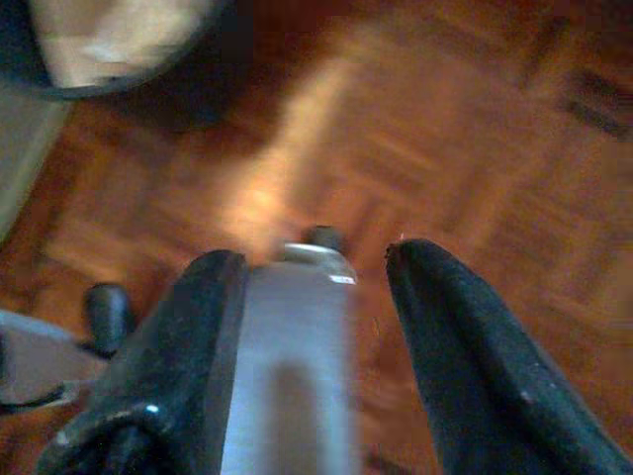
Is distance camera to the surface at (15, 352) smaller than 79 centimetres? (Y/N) Y
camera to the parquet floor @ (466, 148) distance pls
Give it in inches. 25.1 inches
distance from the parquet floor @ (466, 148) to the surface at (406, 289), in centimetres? 61.3 centimetres
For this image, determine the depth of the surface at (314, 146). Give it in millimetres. 635 millimetres
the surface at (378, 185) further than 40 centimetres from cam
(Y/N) Y
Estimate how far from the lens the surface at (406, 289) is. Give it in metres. 0.089 metres
